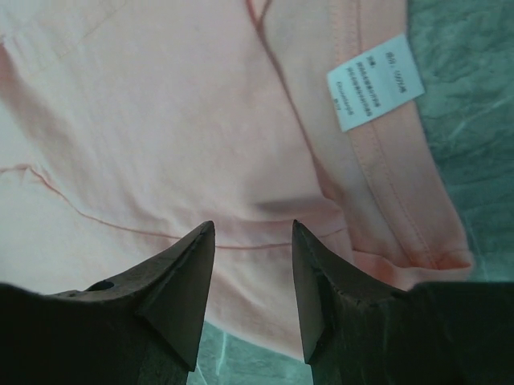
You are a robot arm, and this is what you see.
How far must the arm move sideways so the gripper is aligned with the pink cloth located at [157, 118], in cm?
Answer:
Left by 5.4cm
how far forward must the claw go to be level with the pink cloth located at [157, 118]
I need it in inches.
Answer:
2.5in
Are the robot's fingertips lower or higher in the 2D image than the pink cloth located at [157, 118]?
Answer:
Lower
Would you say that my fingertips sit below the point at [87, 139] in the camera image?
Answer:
Yes
